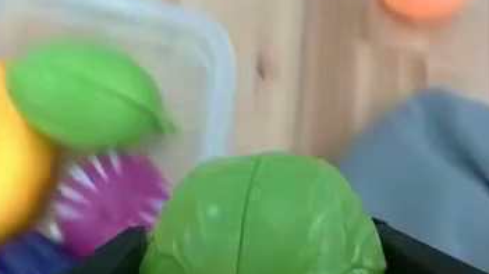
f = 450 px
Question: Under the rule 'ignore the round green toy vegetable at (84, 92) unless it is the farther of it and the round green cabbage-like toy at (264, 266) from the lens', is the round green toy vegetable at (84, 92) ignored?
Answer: no

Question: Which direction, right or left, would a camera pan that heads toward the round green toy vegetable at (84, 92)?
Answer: left

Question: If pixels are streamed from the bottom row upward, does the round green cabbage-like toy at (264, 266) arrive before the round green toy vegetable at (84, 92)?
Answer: yes

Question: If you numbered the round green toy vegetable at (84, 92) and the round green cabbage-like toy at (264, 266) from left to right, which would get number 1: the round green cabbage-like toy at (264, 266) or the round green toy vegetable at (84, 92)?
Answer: the round green toy vegetable

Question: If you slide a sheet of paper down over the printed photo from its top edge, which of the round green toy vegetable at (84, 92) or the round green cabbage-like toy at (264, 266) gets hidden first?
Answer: the round green toy vegetable

